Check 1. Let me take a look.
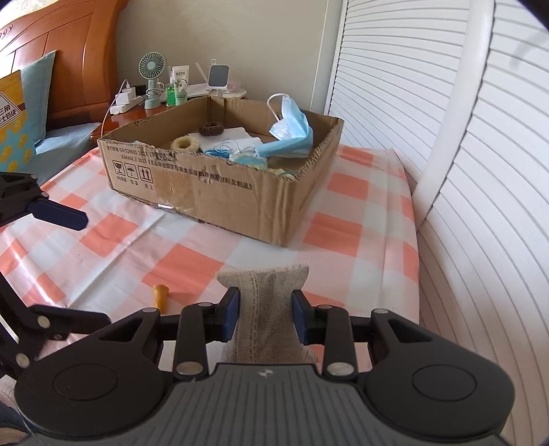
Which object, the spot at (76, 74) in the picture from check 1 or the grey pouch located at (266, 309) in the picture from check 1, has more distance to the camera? The spot at (76, 74) in the picture from check 1 is further away.
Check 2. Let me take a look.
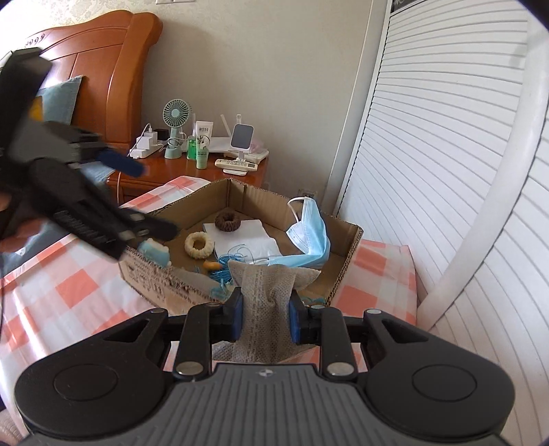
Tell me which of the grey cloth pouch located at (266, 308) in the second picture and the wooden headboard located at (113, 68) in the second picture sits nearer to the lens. The grey cloth pouch is the nearer one.
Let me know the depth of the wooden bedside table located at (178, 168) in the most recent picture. Somewhere near 76.3 cm.
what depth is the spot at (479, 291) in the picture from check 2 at Looks like 23.1 cm.
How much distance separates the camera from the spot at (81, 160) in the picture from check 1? I'd estimate 35.6 cm.
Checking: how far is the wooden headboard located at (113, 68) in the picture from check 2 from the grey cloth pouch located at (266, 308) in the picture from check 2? I get 101.2 cm.
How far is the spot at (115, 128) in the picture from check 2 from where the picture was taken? Roughly 76.5 cm from the viewpoint.
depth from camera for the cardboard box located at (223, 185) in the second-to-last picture About 21.8 cm.
